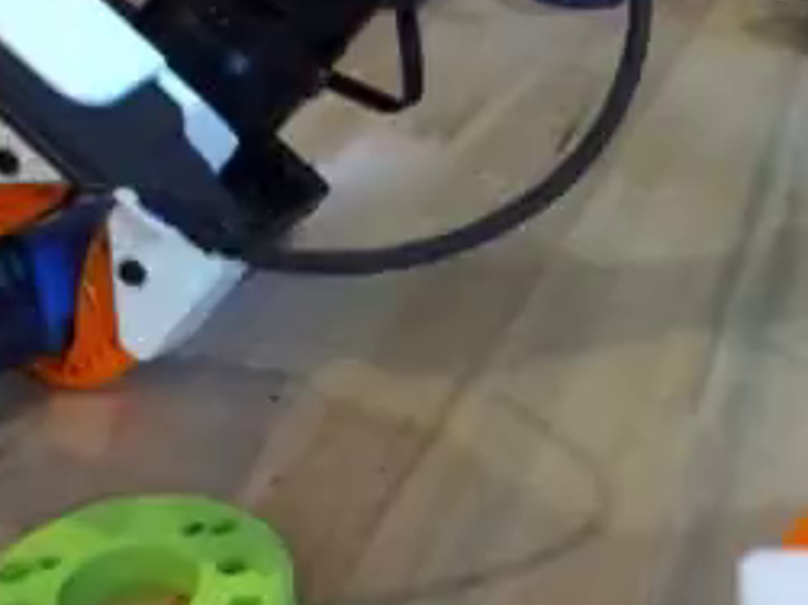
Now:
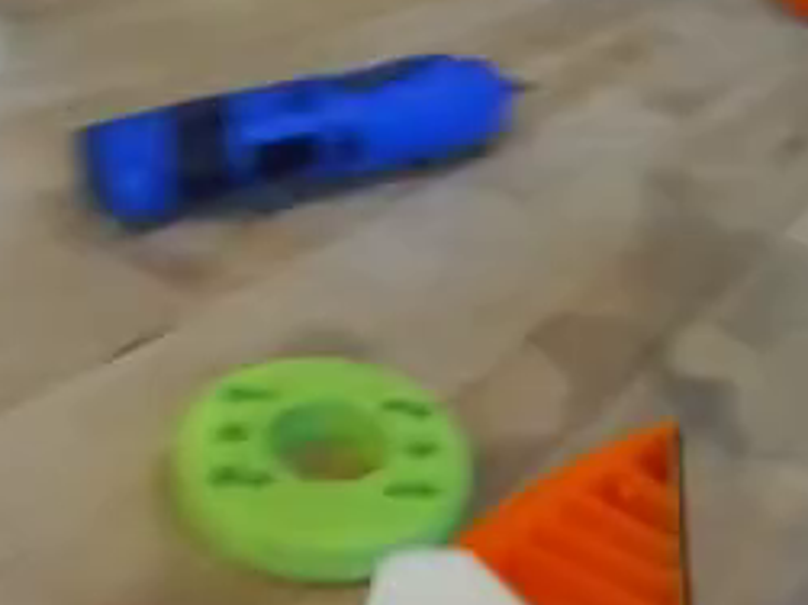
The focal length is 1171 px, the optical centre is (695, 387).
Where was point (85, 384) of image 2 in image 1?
out of view
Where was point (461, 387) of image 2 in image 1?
[266, 487]
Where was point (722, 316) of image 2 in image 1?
[530, 328]
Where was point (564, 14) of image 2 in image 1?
hidden
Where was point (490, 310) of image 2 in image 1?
[283, 396]
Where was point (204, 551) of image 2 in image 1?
out of view
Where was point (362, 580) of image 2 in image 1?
out of view
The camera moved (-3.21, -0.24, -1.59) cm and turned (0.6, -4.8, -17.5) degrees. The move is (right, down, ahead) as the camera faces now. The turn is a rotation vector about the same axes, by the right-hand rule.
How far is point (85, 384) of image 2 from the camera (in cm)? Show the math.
Match in image 1: out of view, so can't triangulate
Depth ~ 38.4 cm
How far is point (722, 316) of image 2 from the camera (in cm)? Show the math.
Match in image 1: (530, 328)
Lens distortion: small
Corrected for the turn = (530, 328) rotated by (-0.6, 4.8, 17.5) degrees = (651, 309)
Disparity in x = 651 - 722 = -71 px
Pixels from centre = 651 - 695 = -44 px
Depth = (focal length * move right - pixels from centre * move ahead) / disparity = (1171 * (-3.21) - (-44) * (-1.59)) / (-71) = (-3758.91 - 69.96) / (-71) = -3828.87 / (-71) = 53.9 cm
